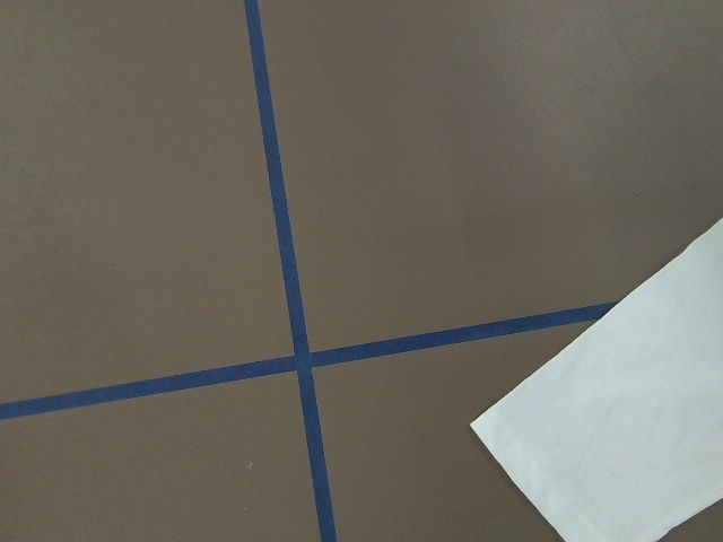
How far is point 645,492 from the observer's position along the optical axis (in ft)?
1.142

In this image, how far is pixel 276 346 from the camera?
352 mm

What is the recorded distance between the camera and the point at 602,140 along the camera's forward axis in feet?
1.277

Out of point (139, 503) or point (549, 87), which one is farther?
point (549, 87)

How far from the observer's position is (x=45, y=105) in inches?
14.56

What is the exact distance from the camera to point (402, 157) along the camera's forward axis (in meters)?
0.379

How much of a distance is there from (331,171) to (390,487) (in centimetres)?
21.8

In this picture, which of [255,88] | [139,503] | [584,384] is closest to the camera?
[139,503]

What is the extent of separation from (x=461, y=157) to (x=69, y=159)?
0.905 ft

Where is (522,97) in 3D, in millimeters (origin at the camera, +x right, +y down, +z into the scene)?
(119, -132, 391)

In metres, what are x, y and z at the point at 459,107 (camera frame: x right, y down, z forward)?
(0.072, -0.123, 0.387)

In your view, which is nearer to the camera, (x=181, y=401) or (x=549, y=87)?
(x=181, y=401)

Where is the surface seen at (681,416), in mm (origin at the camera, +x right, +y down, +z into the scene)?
(218, 97, 358)

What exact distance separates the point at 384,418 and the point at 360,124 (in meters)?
0.207

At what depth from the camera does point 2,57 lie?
374 millimetres

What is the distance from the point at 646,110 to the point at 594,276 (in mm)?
137

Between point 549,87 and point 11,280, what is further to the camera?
point 549,87

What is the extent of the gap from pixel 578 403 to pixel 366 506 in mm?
158

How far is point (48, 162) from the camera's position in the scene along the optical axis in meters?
0.363

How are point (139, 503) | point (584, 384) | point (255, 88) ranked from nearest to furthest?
point (139, 503) → point (584, 384) → point (255, 88)

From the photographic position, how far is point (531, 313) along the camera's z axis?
36.5 centimetres

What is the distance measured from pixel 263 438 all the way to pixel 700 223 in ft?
1.135

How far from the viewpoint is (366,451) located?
0.344 meters
